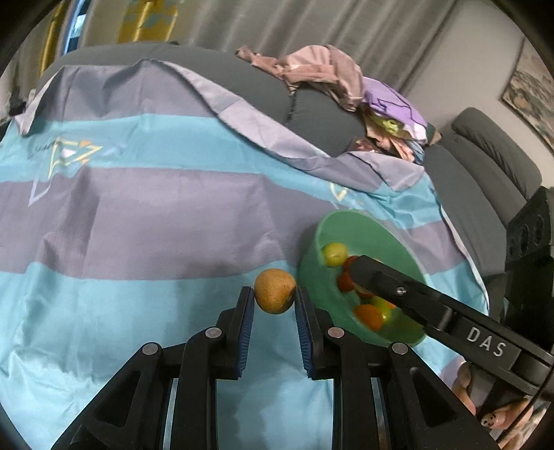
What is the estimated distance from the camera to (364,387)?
49mm

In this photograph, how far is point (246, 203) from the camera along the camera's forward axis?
0.299 m

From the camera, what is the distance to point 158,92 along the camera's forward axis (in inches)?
13.72

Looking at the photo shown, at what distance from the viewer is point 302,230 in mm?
331

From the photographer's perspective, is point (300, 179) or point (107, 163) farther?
point (300, 179)

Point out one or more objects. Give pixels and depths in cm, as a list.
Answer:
- striped cloth (139, 222): 22.8 cm
- grey quilted sofa cushion (215, 69): 38.1 cm
- small round brownish-yellow fruit (275, 291): 11.9 cm

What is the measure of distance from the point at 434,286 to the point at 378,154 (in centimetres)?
41.2

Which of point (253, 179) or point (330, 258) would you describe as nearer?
point (330, 258)

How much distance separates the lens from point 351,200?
48.9 centimetres

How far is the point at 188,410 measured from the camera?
0.134 feet

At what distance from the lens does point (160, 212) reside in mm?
249

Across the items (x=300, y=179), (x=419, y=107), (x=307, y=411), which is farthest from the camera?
(x=419, y=107)

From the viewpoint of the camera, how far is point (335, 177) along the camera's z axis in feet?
1.599

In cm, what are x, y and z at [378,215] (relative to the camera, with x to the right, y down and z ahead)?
(27.2, -5.9, 51.8)

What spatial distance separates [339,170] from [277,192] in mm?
251

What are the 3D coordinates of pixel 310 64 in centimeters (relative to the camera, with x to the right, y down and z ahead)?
(9.5, -47.7, 44.1)

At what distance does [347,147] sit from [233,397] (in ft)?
2.201

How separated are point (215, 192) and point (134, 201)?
0.117 metres
